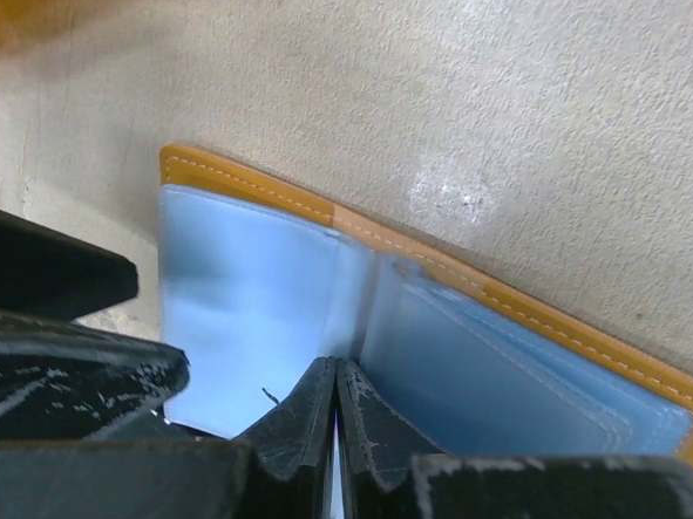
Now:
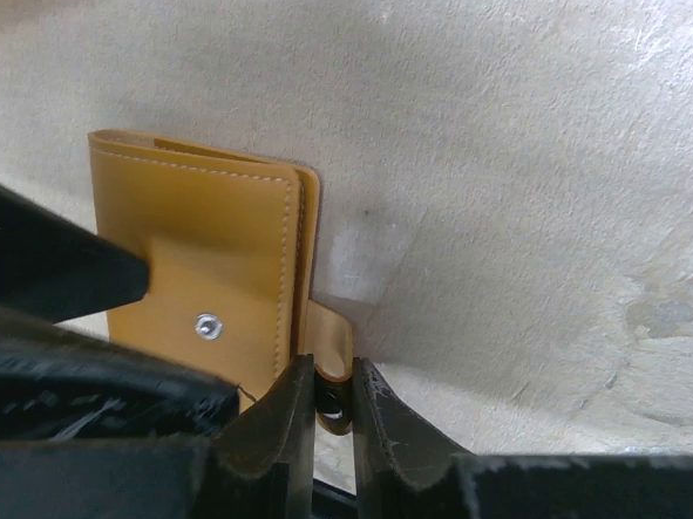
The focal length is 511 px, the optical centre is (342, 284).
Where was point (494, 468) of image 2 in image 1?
on the gripper
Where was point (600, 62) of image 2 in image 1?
out of view
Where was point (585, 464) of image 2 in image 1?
on the gripper
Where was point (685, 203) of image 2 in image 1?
out of view
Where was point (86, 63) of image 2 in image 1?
[262, 76]
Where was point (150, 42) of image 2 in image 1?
[352, 54]
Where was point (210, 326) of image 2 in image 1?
hidden
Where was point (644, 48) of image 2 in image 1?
out of view
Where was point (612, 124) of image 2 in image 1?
out of view
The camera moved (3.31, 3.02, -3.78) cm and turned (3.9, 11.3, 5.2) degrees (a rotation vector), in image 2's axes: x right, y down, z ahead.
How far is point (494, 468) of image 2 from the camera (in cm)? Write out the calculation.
Same point in image 1: it moves with the camera, so can't triangulate
Estimated depth ≈ 3.3 cm
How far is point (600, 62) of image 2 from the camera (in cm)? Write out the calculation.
Same point in image 1: out of view, so can't triangulate
Estimated depth ≈ 11.7 cm
